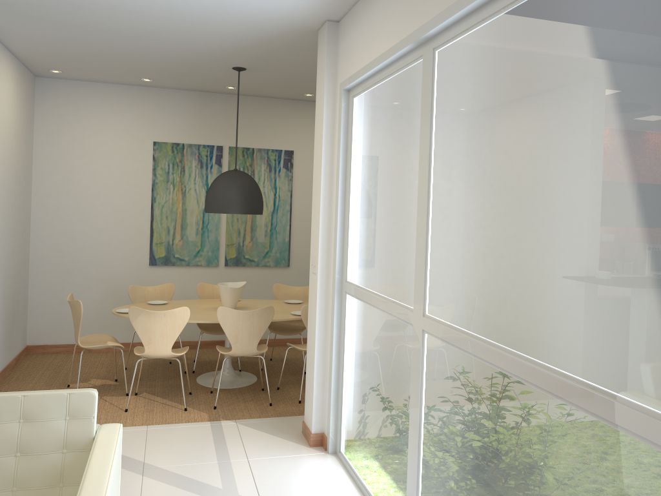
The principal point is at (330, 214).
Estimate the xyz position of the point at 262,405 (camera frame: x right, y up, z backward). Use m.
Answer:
(-0.61, -1.72, -5.16)

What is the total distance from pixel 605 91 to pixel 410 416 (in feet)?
6.29

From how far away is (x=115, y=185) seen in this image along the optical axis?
268 inches

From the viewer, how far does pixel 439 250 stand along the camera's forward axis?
272cm

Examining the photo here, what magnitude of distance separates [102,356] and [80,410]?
174 inches

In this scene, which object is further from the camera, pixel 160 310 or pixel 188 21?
pixel 160 310

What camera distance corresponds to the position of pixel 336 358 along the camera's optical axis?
13.6 ft

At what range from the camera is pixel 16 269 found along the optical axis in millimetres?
6014

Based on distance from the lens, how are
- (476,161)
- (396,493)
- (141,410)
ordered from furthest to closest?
1. (141,410)
2. (396,493)
3. (476,161)

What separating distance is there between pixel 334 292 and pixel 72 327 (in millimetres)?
4053

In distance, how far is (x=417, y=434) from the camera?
2863 millimetres

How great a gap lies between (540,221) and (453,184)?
66 cm

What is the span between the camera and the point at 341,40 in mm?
4196

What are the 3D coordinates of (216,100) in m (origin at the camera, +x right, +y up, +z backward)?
(-1.42, 1.42, -7.12)

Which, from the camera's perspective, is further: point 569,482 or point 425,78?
point 425,78

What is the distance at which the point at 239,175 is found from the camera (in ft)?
18.8

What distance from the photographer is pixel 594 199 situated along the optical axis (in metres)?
1.74

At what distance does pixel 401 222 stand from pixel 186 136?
4.53m

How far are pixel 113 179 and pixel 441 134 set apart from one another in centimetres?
511

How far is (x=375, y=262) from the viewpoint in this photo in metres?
3.55

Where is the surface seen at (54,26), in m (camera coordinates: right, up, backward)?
(-2.25, 1.54, -4.67)

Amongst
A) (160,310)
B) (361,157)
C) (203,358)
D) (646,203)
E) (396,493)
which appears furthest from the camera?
(203,358)

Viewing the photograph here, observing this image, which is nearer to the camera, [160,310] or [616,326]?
[616,326]
